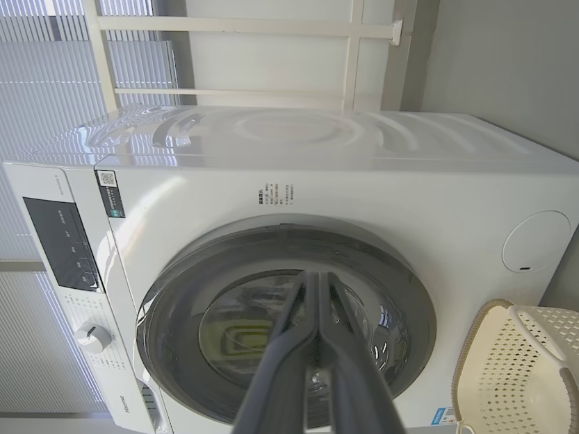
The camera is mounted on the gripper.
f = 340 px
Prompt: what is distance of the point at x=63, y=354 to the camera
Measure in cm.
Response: 172.5 cm

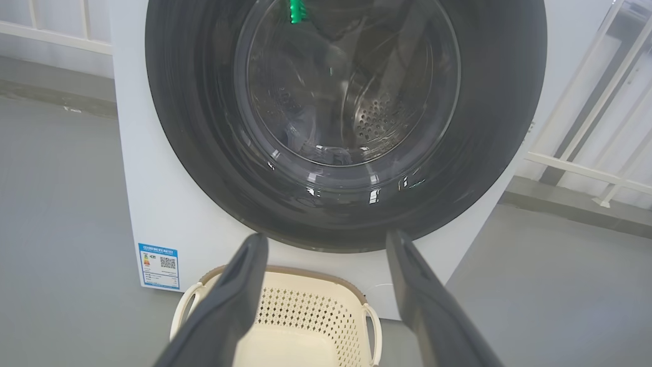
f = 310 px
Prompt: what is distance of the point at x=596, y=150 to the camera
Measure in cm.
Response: 131.8 cm

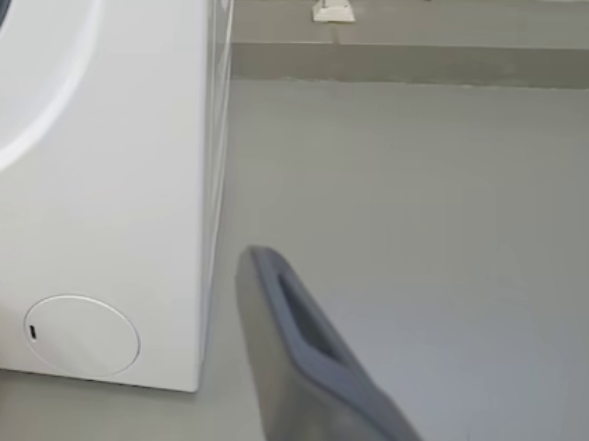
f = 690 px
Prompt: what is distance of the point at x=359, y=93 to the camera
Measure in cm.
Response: 113.2 cm

